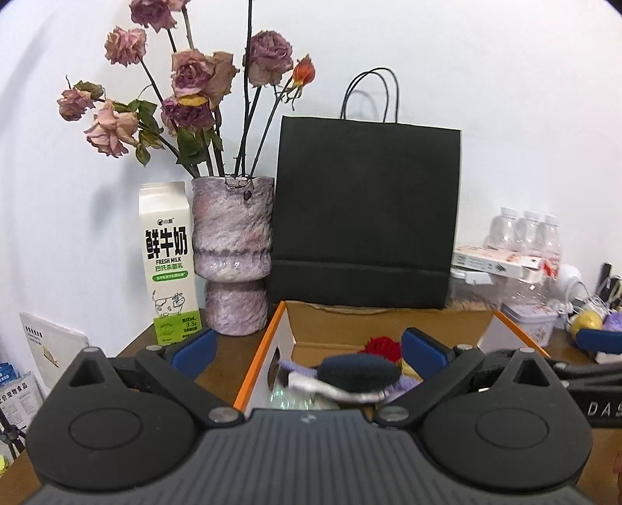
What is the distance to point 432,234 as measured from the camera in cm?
37.0

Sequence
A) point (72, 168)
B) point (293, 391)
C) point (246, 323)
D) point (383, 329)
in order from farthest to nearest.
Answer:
point (72, 168), point (246, 323), point (383, 329), point (293, 391)

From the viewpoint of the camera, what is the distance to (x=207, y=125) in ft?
1.005

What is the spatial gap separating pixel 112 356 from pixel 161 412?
778 millimetres

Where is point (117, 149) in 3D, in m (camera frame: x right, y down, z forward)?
(-0.230, -0.131, 0.274)

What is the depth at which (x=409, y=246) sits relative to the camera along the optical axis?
1.243 ft

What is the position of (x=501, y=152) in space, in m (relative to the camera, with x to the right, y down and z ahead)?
(0.363, -0.200, 0.434)

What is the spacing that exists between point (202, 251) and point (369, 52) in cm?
44.1

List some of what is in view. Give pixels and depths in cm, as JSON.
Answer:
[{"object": "black paper bag", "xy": [366, 210], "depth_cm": 37.7}, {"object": "milk carton", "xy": [169, 264], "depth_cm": 36.4}]

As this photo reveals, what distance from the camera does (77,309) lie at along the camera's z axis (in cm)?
59.1

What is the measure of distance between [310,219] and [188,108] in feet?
0.691

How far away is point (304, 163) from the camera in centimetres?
37.1

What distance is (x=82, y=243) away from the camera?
54.2 cm

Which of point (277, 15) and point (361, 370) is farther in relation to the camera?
point (277, 15)

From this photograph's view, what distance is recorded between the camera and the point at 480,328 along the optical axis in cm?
38.2

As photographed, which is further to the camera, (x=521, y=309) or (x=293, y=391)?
(x=521, y=309)

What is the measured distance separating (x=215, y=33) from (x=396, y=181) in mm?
451

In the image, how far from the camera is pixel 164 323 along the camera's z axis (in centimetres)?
37.5
